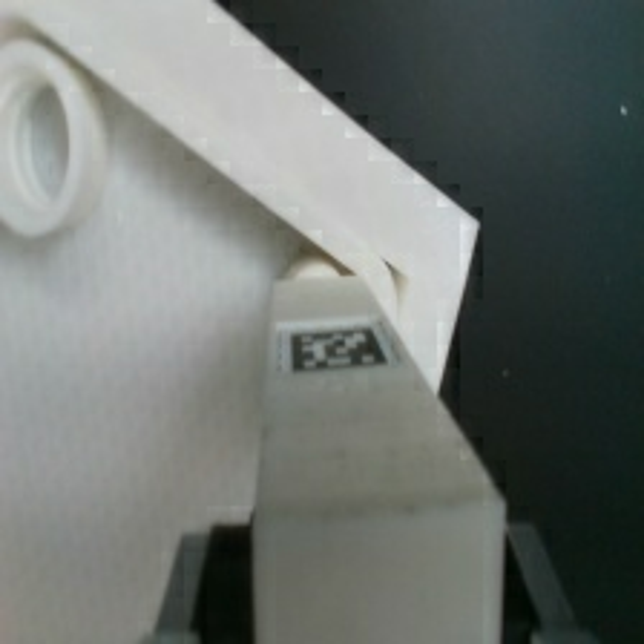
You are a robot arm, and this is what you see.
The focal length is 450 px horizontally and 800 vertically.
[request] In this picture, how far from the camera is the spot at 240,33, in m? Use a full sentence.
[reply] The spot at 240,33 appears at a camera distance of 0.15 m.
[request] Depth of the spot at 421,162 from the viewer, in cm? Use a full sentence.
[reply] The distance between the lens and the spot at 421,162 is 19 cm.
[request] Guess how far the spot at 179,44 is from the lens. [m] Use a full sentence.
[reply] The camera sees the spot at 179,44 at a depth of 0.15 m.
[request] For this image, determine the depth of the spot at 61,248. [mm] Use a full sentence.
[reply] The distance from the camera to the spot at 61,248 is 176 mm.
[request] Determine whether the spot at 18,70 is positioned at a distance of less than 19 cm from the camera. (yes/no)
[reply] yes
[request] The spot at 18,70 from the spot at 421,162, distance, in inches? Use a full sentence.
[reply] The Euclidean distance from the spot at 18,70 to the spot at 421,162 measures 6 in.
